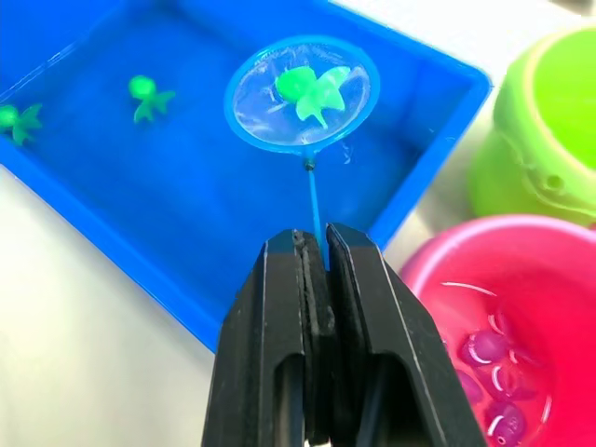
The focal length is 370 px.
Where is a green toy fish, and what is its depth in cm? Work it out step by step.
Location: (299, 86)
Edges: (281, 97), (342, 97)
Apparent size = 342 - 281 = 61 px
Actual size ≈ 3.0 cm
Depth = focal length × actual size / apparent size = 370 × 3.0 / 61 = 18.2 cm
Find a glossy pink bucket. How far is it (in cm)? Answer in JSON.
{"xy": [506, 283], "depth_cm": 18.4}
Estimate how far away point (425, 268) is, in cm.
13.8
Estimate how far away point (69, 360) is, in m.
0.212
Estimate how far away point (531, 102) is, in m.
0.162
